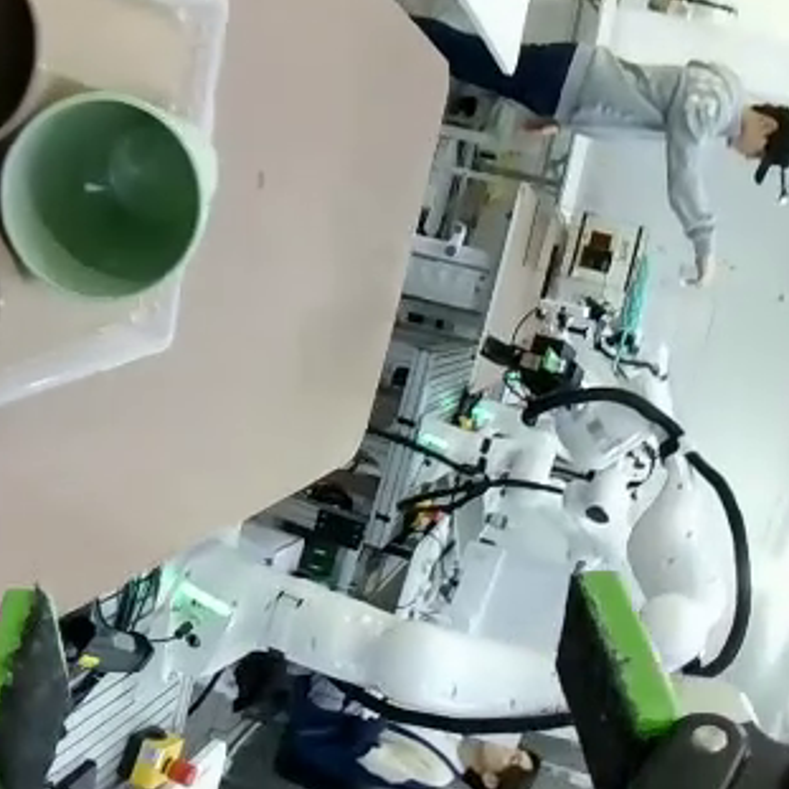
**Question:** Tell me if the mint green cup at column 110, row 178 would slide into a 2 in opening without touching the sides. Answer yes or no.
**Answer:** No.

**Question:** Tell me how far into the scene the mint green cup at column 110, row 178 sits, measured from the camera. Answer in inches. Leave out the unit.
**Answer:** 15.6

